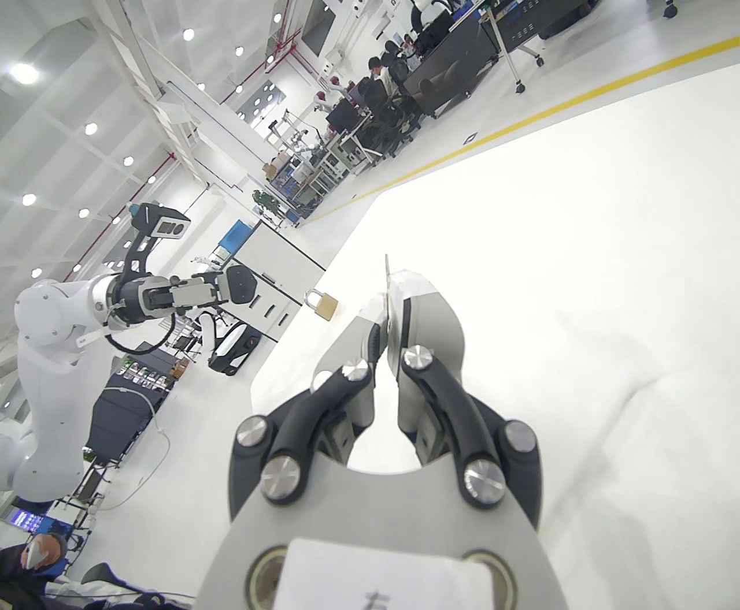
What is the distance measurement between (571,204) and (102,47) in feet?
15.99

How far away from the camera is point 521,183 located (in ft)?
1.07

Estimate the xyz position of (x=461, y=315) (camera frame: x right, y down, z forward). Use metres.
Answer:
(0.081, 0.022, 0.272)

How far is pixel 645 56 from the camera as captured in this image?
133.3cm

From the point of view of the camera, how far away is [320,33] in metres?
5.39

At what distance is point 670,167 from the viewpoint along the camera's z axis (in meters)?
0.20

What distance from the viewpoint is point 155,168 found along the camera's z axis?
5162 millimetres

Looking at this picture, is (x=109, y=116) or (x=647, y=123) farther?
(x=109, y=116)

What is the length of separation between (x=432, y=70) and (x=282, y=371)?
13.945 ft

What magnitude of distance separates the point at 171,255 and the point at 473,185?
6.64 meters

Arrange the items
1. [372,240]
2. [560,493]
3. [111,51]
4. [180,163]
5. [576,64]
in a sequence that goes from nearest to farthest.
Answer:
[560,493] → [372,240] → [576,64] → [111,51] → [180,163]

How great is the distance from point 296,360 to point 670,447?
0.51m

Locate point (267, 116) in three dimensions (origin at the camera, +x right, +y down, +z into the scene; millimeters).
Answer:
(-2345, -3707, 5621)

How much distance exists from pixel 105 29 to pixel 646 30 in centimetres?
470.8

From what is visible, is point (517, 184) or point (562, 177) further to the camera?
point (517, 184)

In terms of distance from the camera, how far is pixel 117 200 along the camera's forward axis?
4.85 meters

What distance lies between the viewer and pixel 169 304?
0.33 metres

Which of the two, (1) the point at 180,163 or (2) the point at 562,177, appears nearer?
(2) the point at 562,177

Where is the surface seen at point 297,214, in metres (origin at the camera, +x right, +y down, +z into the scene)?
(-1.665, -1.608, 5.622)

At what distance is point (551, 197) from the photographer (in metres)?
0.27

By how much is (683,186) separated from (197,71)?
6.20 m

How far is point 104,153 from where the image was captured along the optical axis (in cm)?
384.7

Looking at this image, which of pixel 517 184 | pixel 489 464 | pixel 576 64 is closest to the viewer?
pixel 489 464
